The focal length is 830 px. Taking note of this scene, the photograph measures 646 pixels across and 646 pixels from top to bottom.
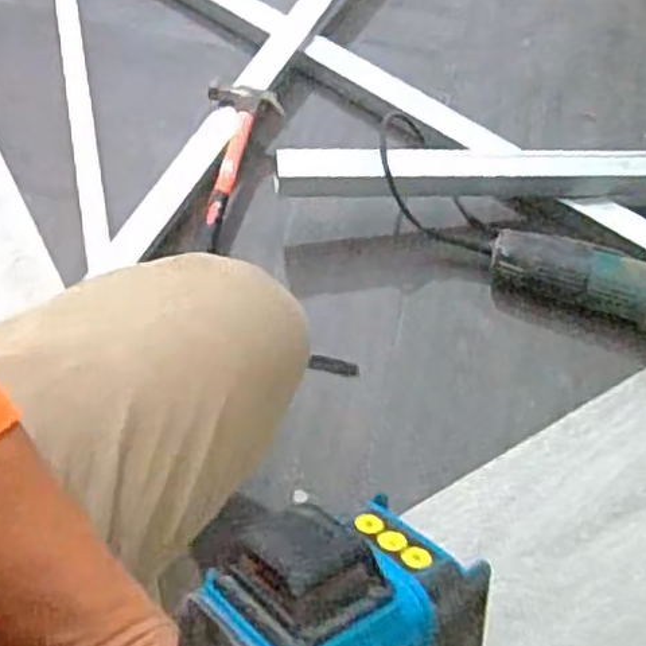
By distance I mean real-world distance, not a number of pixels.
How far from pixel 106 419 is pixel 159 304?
0.089 metres

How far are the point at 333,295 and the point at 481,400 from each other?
194mm

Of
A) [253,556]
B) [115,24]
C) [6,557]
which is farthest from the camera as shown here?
[115,24]

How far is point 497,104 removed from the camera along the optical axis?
105.0 centimetres

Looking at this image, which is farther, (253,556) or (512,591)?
(512,591)

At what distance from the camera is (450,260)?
3.104 feet

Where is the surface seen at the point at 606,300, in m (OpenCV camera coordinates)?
(0.300, -0.025, 0.883)

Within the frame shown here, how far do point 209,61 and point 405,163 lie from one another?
0.344 metres

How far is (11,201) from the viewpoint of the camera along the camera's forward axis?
951 millimetres

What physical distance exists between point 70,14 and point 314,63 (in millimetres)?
370

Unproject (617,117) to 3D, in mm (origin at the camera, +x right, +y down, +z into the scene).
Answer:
(369, -259, 1028)

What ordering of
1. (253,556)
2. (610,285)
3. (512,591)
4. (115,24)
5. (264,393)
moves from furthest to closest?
(115,24), (610,285), (512,591), (264,393), (253,556)

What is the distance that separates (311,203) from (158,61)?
0.318m

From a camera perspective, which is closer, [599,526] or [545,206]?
[599,526]

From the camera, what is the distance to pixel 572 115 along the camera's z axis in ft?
3.383

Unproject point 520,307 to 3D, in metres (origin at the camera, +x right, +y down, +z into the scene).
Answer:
(0.217, -0.019, 0.916)

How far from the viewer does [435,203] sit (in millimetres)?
962

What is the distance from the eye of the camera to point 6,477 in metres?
0.407

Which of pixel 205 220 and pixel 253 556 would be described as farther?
pixel 205 220

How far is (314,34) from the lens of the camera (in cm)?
105.1

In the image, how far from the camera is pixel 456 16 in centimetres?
115.6

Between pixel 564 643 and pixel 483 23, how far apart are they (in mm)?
805

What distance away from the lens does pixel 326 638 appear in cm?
26.3
